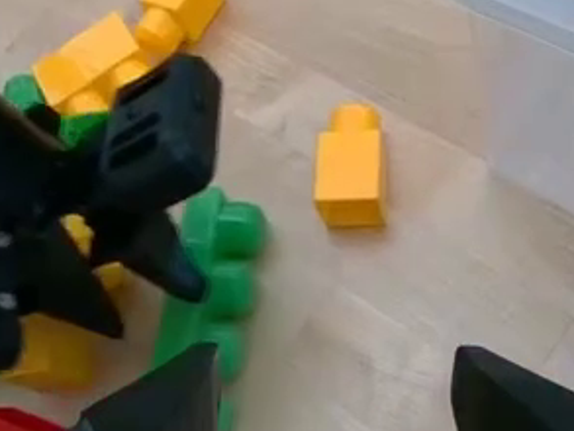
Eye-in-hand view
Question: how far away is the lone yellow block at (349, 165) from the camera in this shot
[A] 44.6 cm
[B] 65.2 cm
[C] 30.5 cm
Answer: C

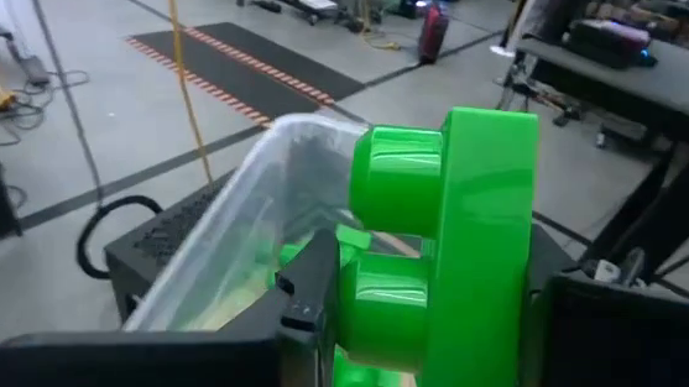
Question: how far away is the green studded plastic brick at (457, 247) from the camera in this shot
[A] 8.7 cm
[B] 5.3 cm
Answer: A

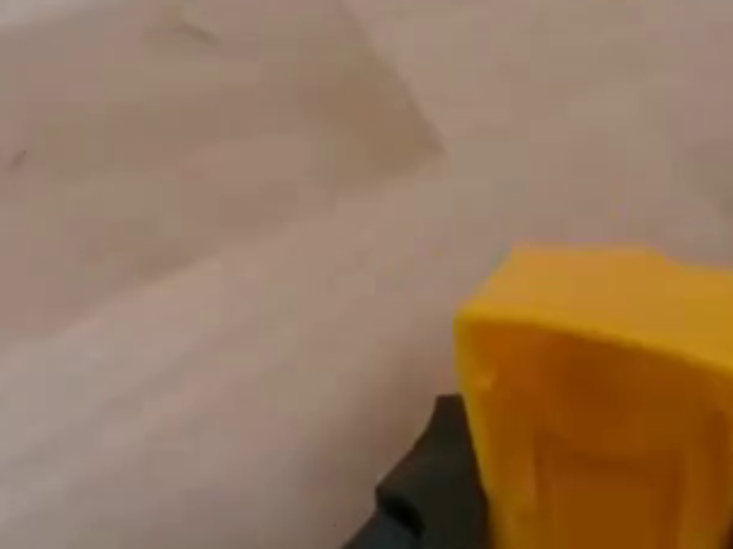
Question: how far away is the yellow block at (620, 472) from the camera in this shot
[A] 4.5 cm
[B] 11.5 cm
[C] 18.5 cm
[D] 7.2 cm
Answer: D

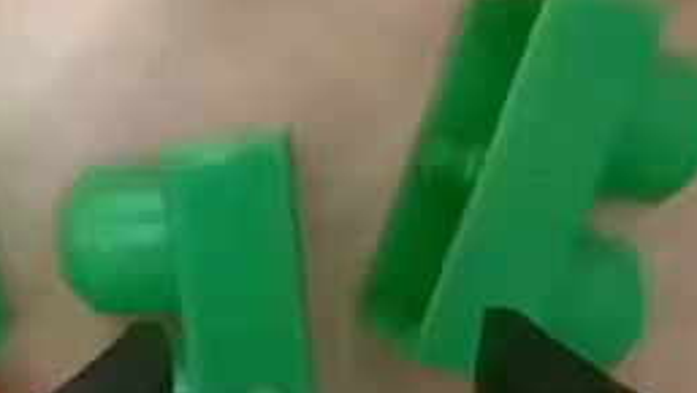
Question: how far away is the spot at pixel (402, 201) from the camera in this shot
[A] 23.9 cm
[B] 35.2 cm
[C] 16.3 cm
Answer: C

